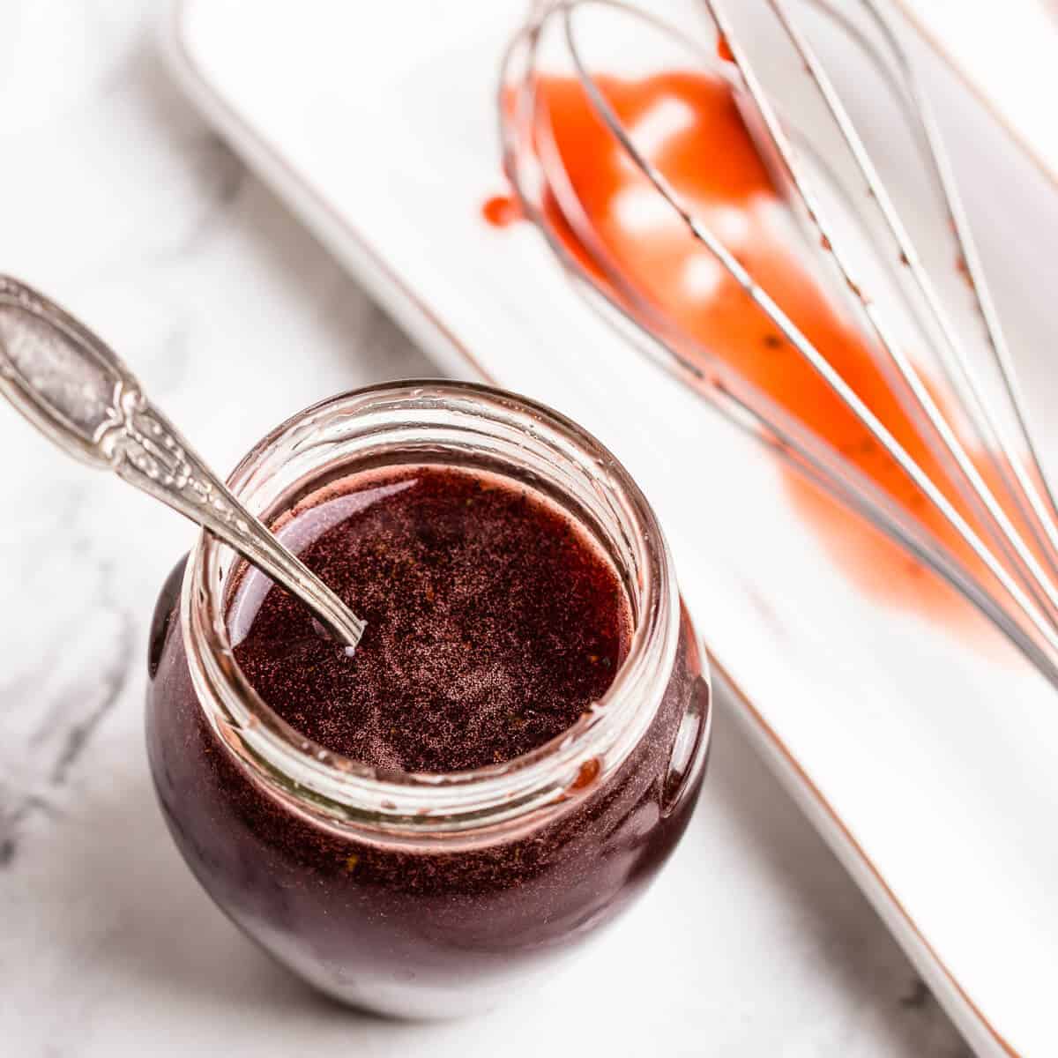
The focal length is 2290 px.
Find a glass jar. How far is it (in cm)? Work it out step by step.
Location: (428, 837)
Opposite edges: (380, 1011), (491, 392)
Size in pixels = sqrt((491 - 380)^2 + (1011 - 392)^2) = 629 px
Real size: about 8.8 cm
Distance = focal length * real size / size in pixels = 2290 * 8.8 / 629 = 32.0 cm
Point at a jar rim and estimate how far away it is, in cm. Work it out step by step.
Location: (438, 790)
Opposite edges: (213, 726), (671, 570)
Size in pixels = sqrt((671 - 213)^2 + (726 - 570)^2) = 484 px
Real size: about 6.4 cm
Distance = focal length * real size / size in pixels = 2290 * 6.4 / 484 = 30.3 cm
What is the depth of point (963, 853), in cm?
39.4
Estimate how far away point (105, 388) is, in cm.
29.0
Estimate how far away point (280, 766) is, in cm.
30.0
